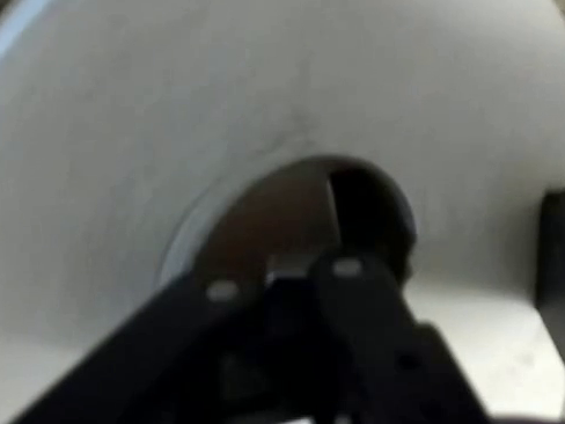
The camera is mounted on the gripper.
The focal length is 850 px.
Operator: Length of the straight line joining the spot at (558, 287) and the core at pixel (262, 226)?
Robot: 5.1 centimetres
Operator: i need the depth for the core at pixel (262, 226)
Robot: 13.8 centimetres
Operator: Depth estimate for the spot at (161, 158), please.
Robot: 12.7 centimetres
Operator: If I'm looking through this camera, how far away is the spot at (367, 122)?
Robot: 13.2 centimetres
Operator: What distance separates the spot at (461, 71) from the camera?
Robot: 13.3 centimetres
